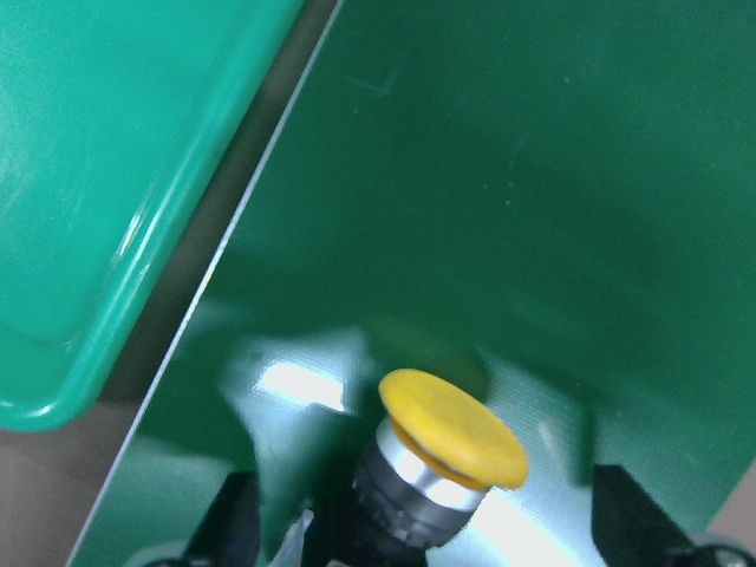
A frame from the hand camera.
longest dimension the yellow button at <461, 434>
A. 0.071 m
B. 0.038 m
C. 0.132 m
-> B
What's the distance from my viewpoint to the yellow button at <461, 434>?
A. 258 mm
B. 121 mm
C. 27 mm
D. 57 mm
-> B
